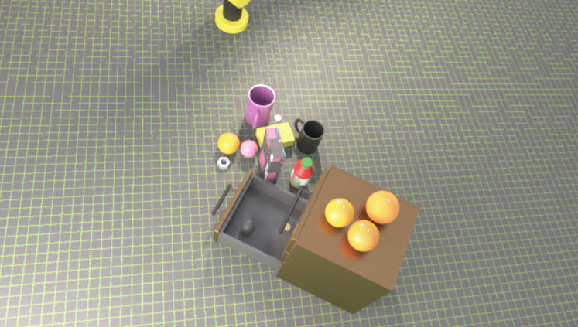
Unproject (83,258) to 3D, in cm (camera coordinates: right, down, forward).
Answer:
(-53.4, 24.7, 122.0)

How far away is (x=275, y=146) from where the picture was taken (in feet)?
4.173

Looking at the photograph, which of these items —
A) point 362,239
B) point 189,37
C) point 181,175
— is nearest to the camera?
point 362,239

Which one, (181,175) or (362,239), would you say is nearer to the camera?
(362,239)

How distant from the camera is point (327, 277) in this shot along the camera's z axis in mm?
1124

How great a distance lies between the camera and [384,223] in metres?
1.097

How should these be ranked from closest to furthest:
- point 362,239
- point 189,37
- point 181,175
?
point 362,239 → point 181,175 → point 189,37

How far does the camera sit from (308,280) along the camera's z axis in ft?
3.927

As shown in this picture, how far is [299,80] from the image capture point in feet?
5.316

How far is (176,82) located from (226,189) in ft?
1.439

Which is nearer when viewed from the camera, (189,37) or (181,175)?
(181,175)

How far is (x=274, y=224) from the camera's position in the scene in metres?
1.345

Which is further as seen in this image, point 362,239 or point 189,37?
point 189,37

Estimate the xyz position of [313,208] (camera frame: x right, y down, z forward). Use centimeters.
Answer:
(5.8, 10.5, 108.4)

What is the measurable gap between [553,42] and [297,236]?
158.4cm

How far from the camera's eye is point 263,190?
4.504 ft

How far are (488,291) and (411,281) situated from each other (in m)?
0.244

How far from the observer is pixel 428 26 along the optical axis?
6.124ft

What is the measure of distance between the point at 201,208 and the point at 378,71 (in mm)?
829

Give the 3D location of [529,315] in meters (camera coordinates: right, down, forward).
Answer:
(0.713, 0.450, 1.364)

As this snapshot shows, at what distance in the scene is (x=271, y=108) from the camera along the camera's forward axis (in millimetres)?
1441

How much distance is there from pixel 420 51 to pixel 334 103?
0.459m

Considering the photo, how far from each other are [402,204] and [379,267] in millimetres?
177
